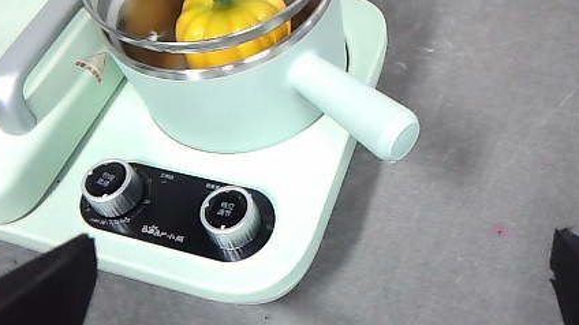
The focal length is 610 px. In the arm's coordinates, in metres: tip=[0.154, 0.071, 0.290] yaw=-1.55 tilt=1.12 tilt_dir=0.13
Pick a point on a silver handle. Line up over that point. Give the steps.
Silver handle: pixel (6, 101)
Going straight down, the gripper lands: below the picture
Error right in the picture ≈ -0.233 m
Error up in the picture ≈ 0.204 m
Picture right, in the arm's axes = (cos(yaw), sin(yaw)) = (cos(-1.55), sin(-1.55)) = (0.021, -1.000)
Picture up, in the arm's axes = (-sin(yaw), cos(yaw)) = (1.000, 0.021)
Move = error right × picture right + error up × picture up = -0.233 × (0.021, -1.000) + 0.204 × (1.000, 0.021) = (0.199, 0.237) m
Goal = tip + move = (0.154, 0.071) + (0.199, 0.237) = (0.353, 0.308) m
Length of the move = √(0.199² + 0.237²) = 0.309 m
Already lined up (within 0.02 m)? 0.309 ≥ 0.02, so no
